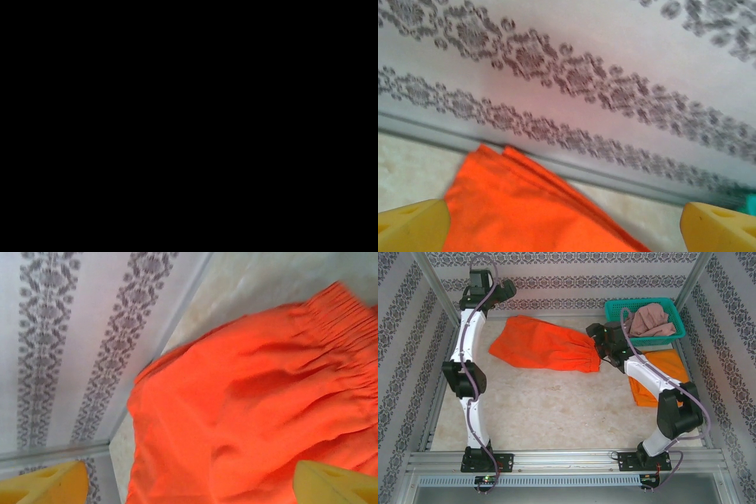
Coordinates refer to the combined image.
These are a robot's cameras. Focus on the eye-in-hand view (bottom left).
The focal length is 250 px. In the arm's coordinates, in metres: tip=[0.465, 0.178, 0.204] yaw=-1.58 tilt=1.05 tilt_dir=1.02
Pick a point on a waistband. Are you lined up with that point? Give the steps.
Waistband: pixel (343, 324)
Spot straight below the gripper: (369, 428)
Offset right in the image ≈ -0.016 m
Offset up in the image ≈ 0.077 m
Image right, in the arm's axes = (cos(yaw), sin(yaw)) = (cos(-1.58), sin(-1.58)) = (-0.009, -1.000)
Image up, in the arm's axes = (-sin(yaw), cos(yaw)) = (1.000, -0.009)
Move = offset right * image right + offset up * image up = -0.016 * (-0.009, -1.000) + 0.077 * (1.000, -0.009) = (0.077, 0.015) m
Goal = tip + move = (0.465, 0.178) + (0.077, 0.015) = (0.542, 0.193) m
Distance to move = sqrt(0.077^2 + 0.015^2) = 0.078 m
Lined up (within 0.02 m)? 0.078 >= 0.02, so no
